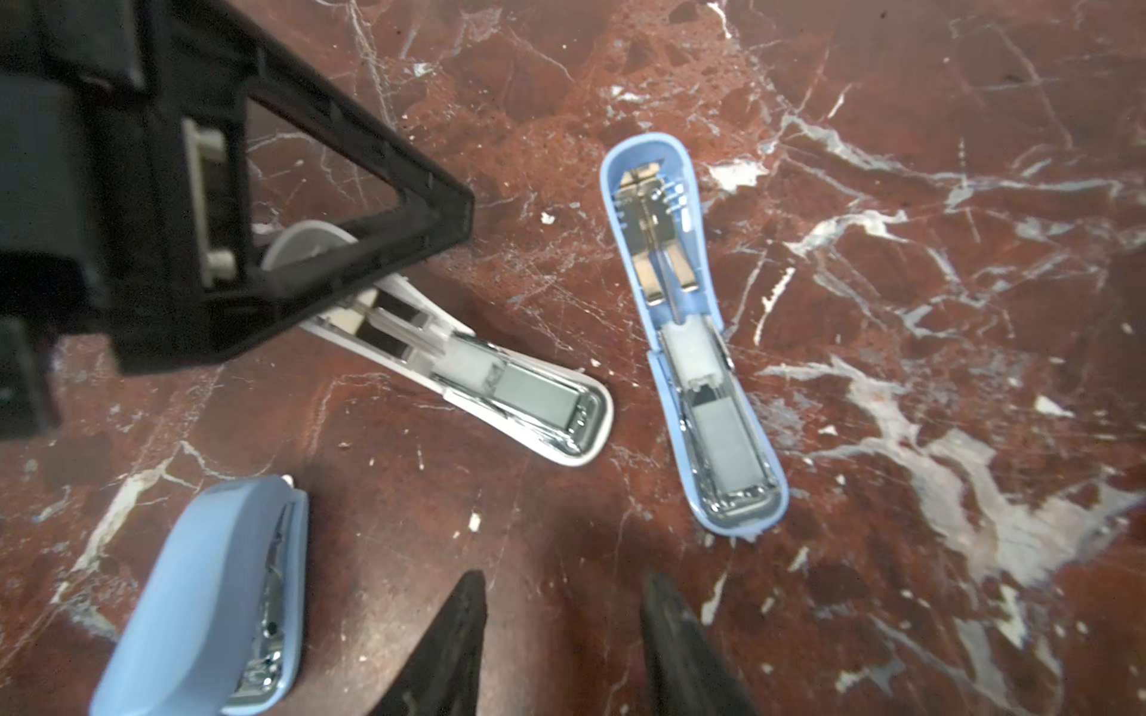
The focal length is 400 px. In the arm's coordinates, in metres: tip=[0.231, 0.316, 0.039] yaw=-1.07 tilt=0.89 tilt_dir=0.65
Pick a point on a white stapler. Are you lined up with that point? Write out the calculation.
White stapler: pixel (496, 384)
Spot straight below the gripper: (571, 581)
Error right in the image ≈ -0.023 m
Error up in the image ≈ 0.056 m
Image right, in the arm's axes = (cos(yaw), sin(yaw)) = (cos(-1.07), sin(-1.07)) = (0.480, -0.877)
Image up, in the arm's axes = (-sin(yaw), cos(yaw)) = (0.877, 0.480)
Move = error right × image right + error up × image up = -0.023 × (0.480, -0.877) + 0.056 × (0.877, 0.480) = (0.038, 0.047) m
Target = tip + move = (0.231, 0.316) + (0.038, 0.047) = (0.269, 0.363) m
Length of the move = √(0.038² + 0.047²) = 0.060 m
Lined up (within 0.02 m)? 0.060 ≥ 0.02, so no
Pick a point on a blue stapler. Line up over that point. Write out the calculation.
Blue stapler: pixel (694, 346)
Spot straight below the gripper: (571, 581)
Error right in the image ≈ 0.042 m
Error up in the image ≈ 0.062 m
Image right, in the arm's axes = (cos(yaw), sin(yaw)) = (cos(-1.07), sin(-1.07)) = (0.480, -0.877)
Image up, in the arm's axes = (-sin(yaw), cos(yaw)) = (0.877, 0.480)
Move = error right × image right + error up × image up = 0.042 × (0.480, -0.877) + 0.062 × (0.877, 0.480) = (0.075, -0.007) m
Target = tip + move = (0.231, 0.316) + (0.075, -0.007) = (0.306, 0.309) m
Length of the move = √(0.075² + (-0.007)²) = 0.075 m
Lined up to begin with (within 0.02 m)? 0.075 ≥ 0.02, so no
